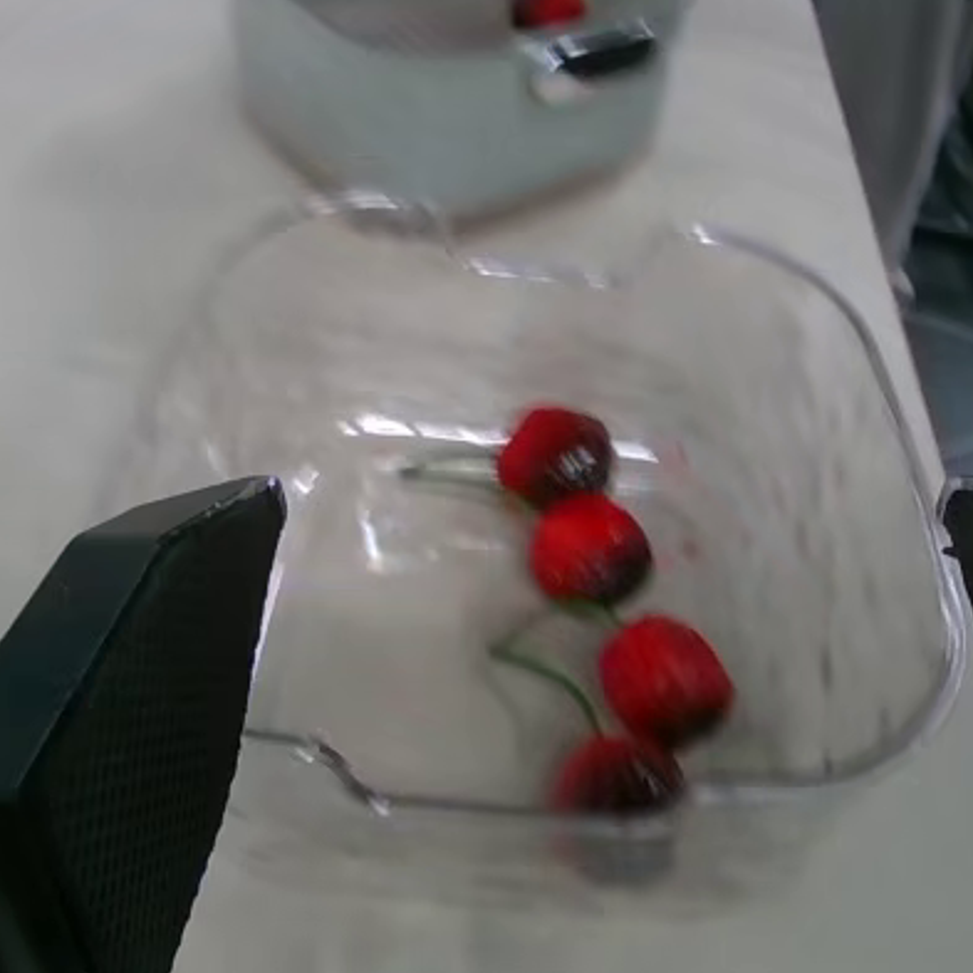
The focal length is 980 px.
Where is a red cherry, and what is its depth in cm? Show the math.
Location: (664, 679)
Opposite edges: (626, 625), (700, 736)
Apparent size = √((700 - 626)² + (736 - 625)²) = 133 px
True size ≈ 3.0 cm
Depth = focal length · true size / apparent size = 980 · 3.0 / 133 = 22.1 cm
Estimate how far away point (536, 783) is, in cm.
22.2
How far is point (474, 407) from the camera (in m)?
0.304
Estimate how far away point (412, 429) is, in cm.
29.5
